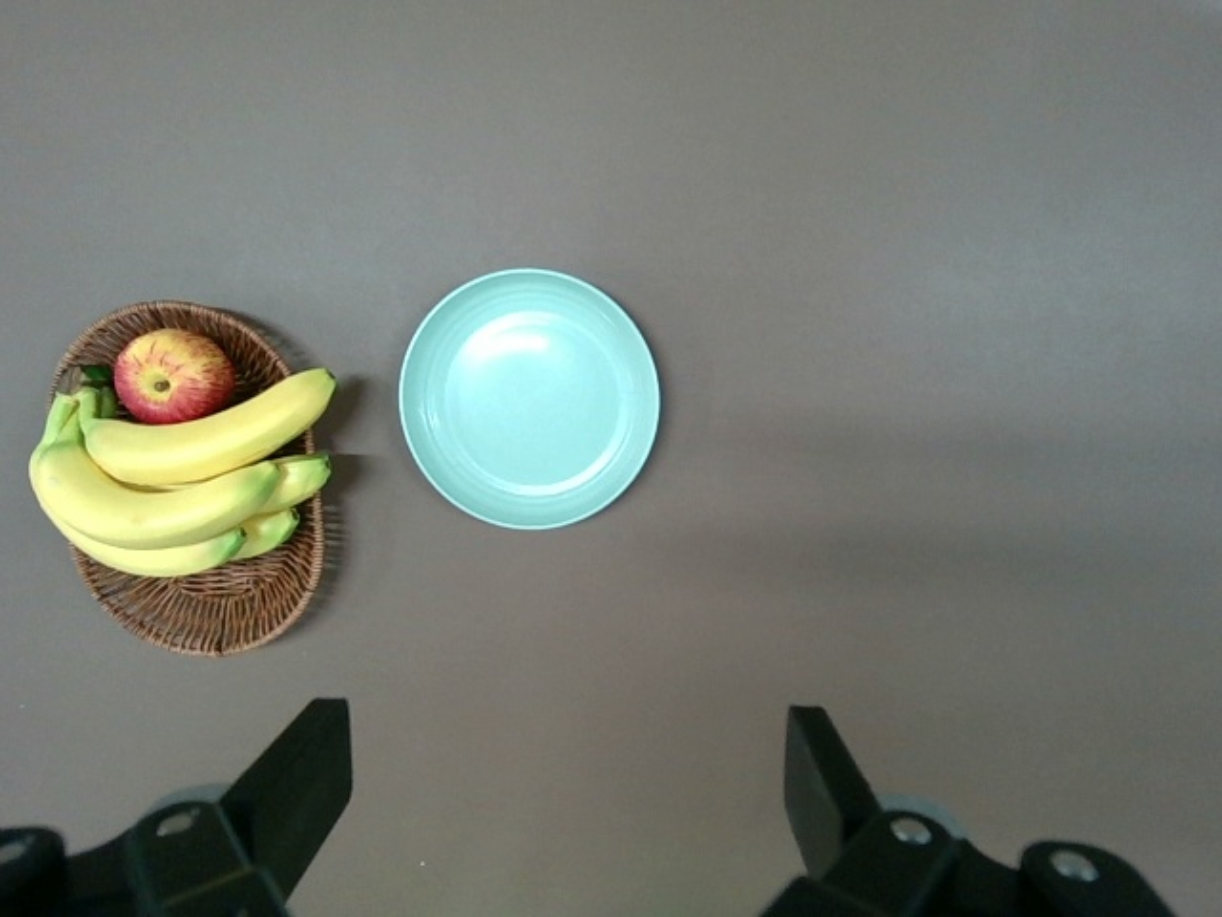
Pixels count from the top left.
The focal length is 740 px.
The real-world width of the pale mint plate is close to 0.200m.
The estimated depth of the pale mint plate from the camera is 0.582m.
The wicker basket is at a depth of 0.607m.
